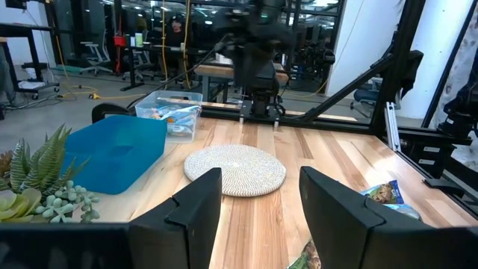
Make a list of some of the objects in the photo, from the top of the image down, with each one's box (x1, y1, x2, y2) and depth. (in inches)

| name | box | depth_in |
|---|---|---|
| office chair | [79, 29, 113, 76] | 159.3 |
| office chair | [122, 30, 155, 81] | 156.1 |
| clear plastic container | [135, 90, 202, 143] | 25.3 |
| snack bag | [152, 105, 200, 136] | 24.3 |
| blue plastic bin | [63, 115, 167, 194] | 20.0 |
| wooden workbench | [96, 118, 478, 269] | 13.2 |
| green succulent plant | [0, 125, 88, 200] | 9.9 |
| round woven placemat | [184, 144, 286, 197] | 18.4 |
| green succulent plant | [55, 181, 100, 223] | 10.8 |
| green succulent plant | [0, 188, 41, 223] | 8.9 |
| green succulent plant | [36, 195, 74, 223] | 9.5 |

